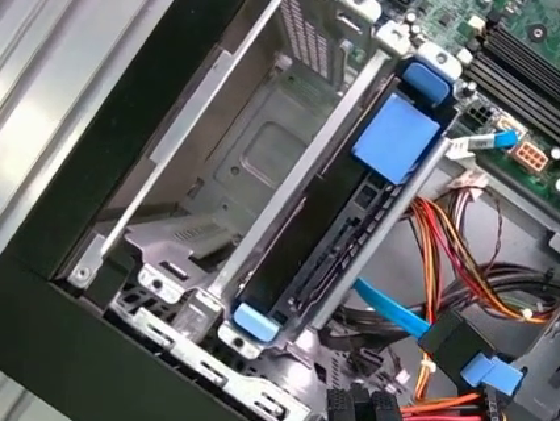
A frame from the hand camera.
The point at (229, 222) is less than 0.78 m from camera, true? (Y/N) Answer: Y
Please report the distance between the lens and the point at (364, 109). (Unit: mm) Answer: Depth: 190 mm.
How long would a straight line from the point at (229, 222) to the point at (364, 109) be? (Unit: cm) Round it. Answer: Somewhere around 17 cm.
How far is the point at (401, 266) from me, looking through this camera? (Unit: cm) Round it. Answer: About 34 cm from the camera.
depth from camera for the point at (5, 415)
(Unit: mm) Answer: The point at (5, 415) sits about 375 mm away.
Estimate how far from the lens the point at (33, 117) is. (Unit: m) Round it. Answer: It's 0.36 m away.
